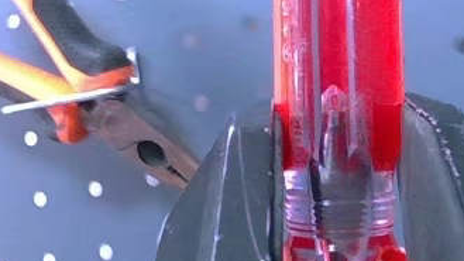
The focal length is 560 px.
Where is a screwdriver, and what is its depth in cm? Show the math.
Location: (337, 13)
Edge pixels: (274, 100), (403, 97)
Apparent size = sqrt((403 - 274)^2 + (100 - 97)^2) = 129 px
Physical size ≈ 2.3 cm
Depth = focal length * physical size / apparent size = 560 * 2.3 / 129 = 10.0 cm
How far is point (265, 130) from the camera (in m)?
0.087
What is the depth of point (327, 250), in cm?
9.9
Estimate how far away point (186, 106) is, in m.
0.204
